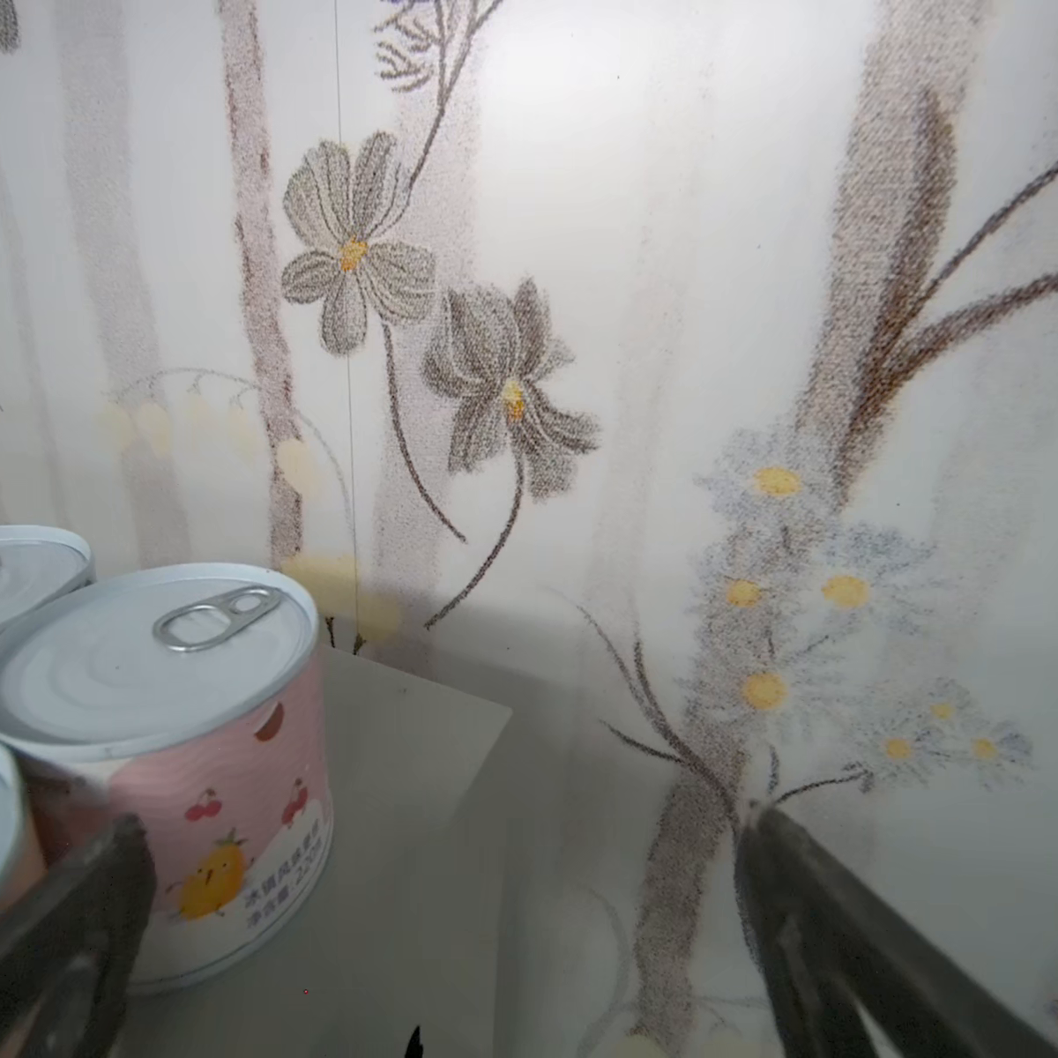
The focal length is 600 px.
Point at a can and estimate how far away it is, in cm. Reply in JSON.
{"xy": [149, 692], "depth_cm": 12.8}
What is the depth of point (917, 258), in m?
0.22
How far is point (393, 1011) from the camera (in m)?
0.16
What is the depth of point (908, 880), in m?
0.29
